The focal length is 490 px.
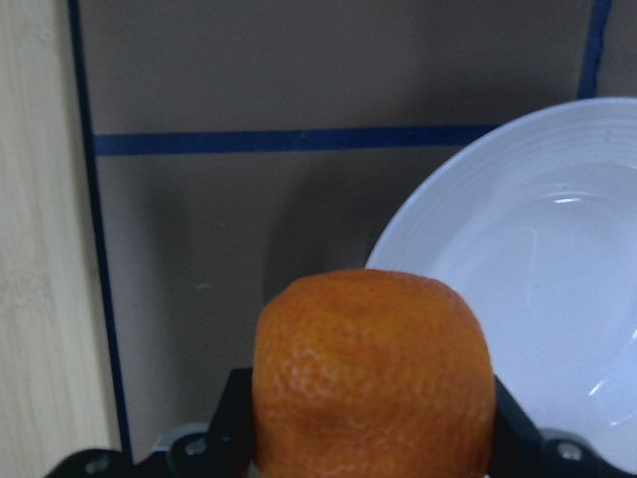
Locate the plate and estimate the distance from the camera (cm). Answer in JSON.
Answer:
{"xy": [546, 267], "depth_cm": 25.2}

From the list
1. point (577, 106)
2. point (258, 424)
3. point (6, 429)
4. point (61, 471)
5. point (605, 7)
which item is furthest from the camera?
point (6, 429)

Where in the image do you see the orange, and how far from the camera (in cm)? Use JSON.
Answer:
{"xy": [370, 379], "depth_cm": 11.5}

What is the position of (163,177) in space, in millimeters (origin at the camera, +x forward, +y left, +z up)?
(228, 72, 29)

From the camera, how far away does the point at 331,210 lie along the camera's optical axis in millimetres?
241

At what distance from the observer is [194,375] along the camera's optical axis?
26.2cm

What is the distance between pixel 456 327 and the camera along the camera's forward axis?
0.434ft

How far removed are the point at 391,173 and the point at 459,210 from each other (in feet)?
0.132

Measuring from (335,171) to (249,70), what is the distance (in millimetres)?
60

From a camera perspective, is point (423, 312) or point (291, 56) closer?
point (423, 312)

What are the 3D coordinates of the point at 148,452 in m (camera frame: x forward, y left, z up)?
(0.275, 0.096, -0.121)

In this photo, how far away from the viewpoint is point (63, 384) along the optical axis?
0.809ft

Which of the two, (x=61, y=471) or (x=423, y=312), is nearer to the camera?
(x=61, y=471)

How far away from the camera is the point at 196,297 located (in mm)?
248

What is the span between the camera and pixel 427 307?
134mm

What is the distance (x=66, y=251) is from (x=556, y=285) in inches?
9.65

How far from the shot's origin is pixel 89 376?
24.7 centimetres

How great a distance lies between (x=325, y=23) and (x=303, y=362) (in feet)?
0.515

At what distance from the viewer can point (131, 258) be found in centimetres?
23.8
